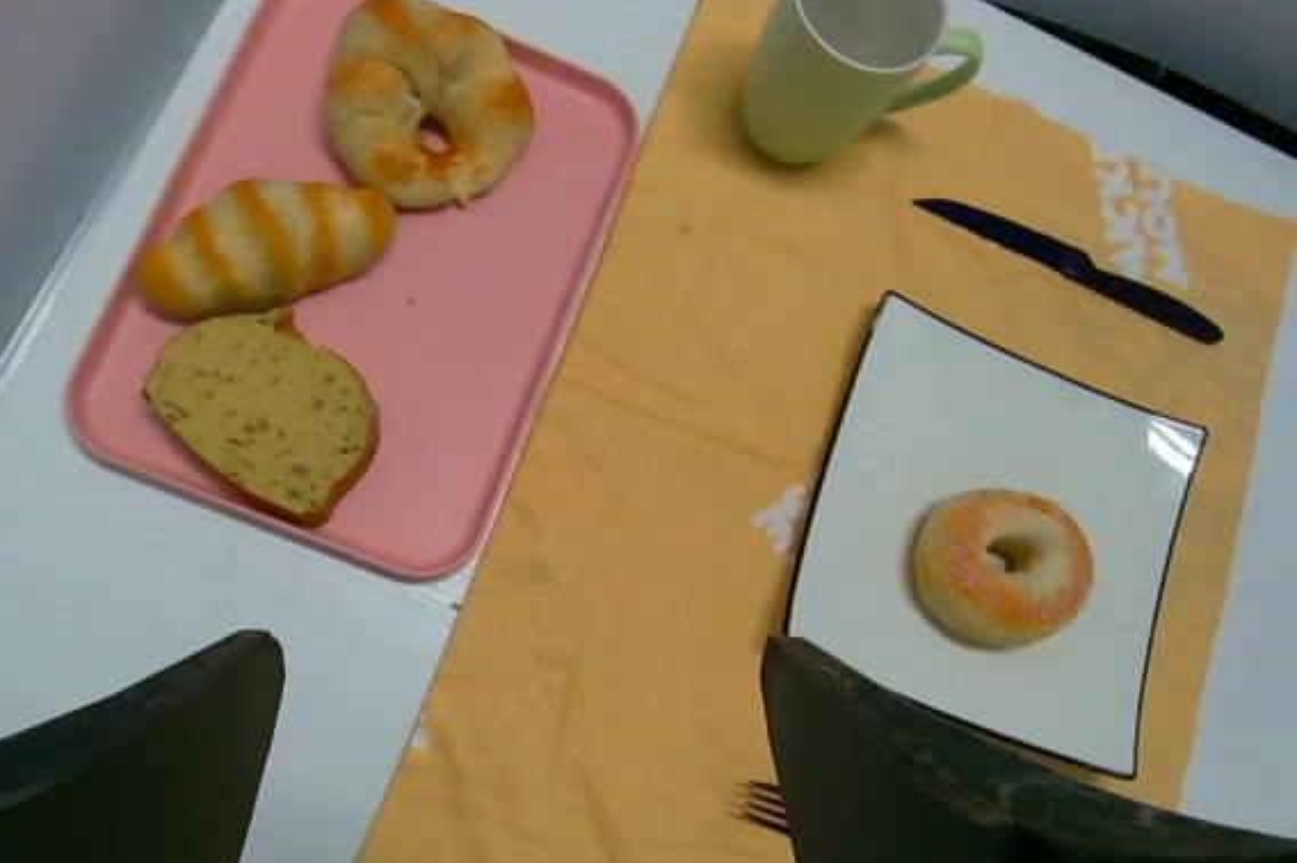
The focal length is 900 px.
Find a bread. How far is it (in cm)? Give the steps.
Position in the image: (275, 409)
Endpoints: (183, 331), (355, 481)
Span in pixels = sqrt((355 - 183)^2 + (481 - 331)^2) = 228 px
Actual span ≈ 11.2 cm
Depth = focal length * actual span / span in pixels = 900 * 11.2 / 228 = 44.2 cm
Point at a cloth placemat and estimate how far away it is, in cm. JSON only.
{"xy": [553, 825], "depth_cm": 45.2}
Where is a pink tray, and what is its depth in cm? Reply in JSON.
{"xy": [457, 323], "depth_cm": 48.4}
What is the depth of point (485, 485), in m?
0.474
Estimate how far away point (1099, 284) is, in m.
0.547
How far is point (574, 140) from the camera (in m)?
0.510
